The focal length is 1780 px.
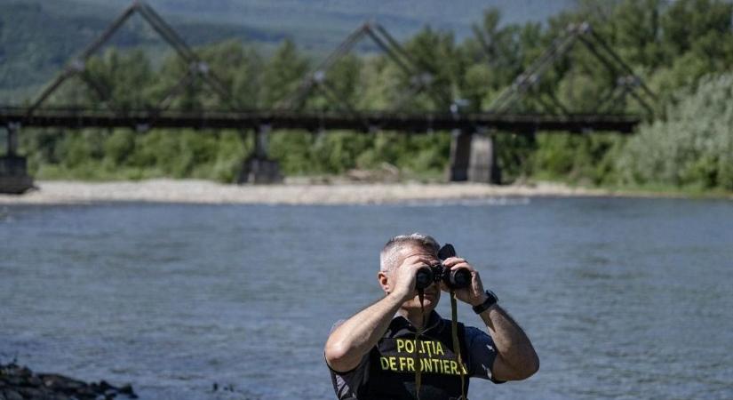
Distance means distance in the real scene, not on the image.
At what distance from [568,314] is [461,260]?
1013 inches

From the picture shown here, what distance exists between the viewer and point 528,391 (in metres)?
22.2

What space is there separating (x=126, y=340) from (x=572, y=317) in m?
8.80

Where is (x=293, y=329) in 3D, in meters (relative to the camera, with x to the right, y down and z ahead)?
(-1.21, 2.14, 29.41)

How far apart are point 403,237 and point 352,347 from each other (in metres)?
0.54

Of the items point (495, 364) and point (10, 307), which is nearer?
point (495, 364)

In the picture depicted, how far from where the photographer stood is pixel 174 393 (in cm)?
2139

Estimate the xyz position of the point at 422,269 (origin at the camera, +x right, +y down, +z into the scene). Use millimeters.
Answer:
(231, 288, 7328)

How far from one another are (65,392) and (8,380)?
31.3 inches

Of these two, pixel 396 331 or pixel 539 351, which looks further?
pixel 539 351

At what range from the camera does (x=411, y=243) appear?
7.62m

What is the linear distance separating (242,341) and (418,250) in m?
20.1

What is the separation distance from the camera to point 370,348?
300 inches

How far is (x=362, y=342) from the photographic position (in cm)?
749

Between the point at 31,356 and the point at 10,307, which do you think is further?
the point at 10,307

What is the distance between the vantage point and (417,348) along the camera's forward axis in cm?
781

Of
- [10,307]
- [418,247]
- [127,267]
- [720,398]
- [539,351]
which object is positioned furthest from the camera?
[127,267]

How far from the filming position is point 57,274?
41.8 m

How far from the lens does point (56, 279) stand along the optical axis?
40.3 m

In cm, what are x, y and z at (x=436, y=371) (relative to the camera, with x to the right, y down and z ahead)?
(31, 75, 784)

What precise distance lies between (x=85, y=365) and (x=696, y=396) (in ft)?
26.4

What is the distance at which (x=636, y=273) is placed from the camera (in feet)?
141

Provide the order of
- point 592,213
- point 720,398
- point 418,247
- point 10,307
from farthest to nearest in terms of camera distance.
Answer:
point 592,213, point 10,307, point 720,398, point 418,247
